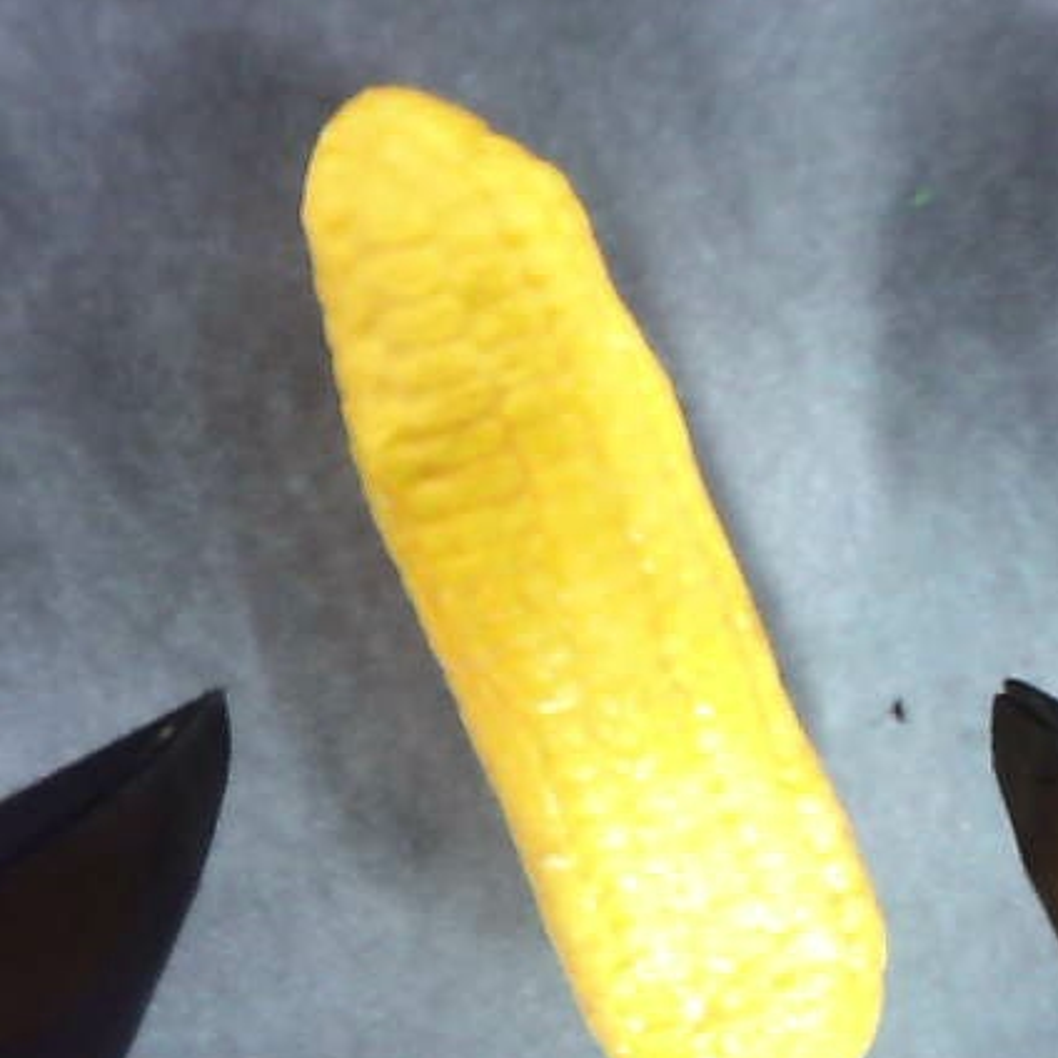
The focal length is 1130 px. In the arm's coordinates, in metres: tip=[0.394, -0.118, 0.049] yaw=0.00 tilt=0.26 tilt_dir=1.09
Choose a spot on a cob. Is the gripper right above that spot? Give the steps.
Cob: at (590, 620)
Spot straight below the gripper: (614, 724)
Offset right in the image ≈ -0.003 m
Offset up in the image ≈ 0.013 m
Image right, in the arm's axes = (cos(yaw), sin(yaw)) = (cos(0.00), sin(0.00)) = (1.000, 0.000)
Image up, in the arm's axes = (-sin(yaw), cos(yaw)) = (0.000, 1.000)
Move = offset right * image right + offset up * image up = -0.003 * (1.000, 0.000) + 0.013 * (0.000, 1.000) = (-0.003, 0.013) m
Target = tip + move = (0.394, -0.118) + (-0.003, 0.013) = (0.391, -0.105) m
Distance to move = sqrt((-0.003)^2 + 0.013^2) = 0.013 m
Lined up (within 0.02 m)? 0.013 < 0.02, so yes
